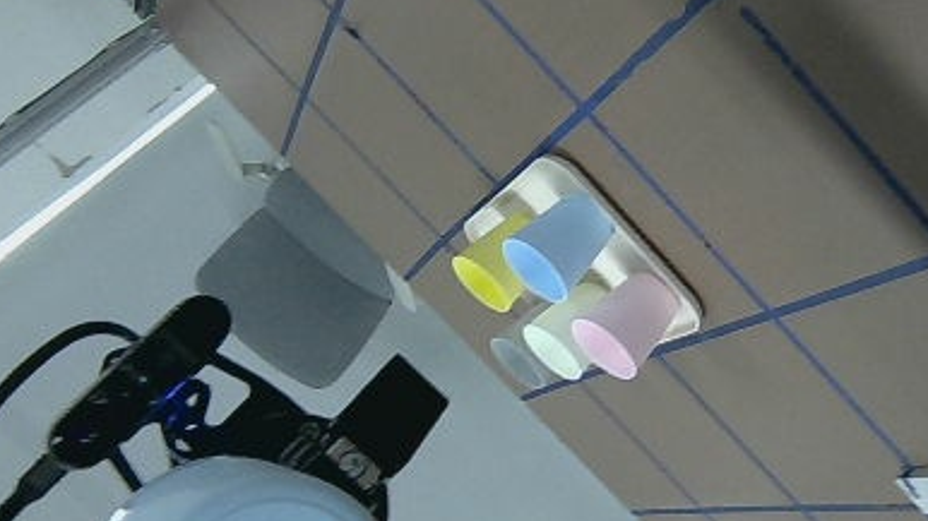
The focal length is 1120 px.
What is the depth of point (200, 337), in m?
0.460
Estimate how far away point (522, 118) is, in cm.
102.0
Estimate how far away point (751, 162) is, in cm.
83.5
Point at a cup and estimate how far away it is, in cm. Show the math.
Location: (628, 322)
Endpoints: (593, 359), (666, 286)
Span in the image = √((666 − 593)² + (359 − 286)²) = 103 px
True span ≈ 9.7 cm
Distance from the camera = focal length × true span ÷ span in the image = 1120 × 9.7 ÷ 103 = 105.5 cm
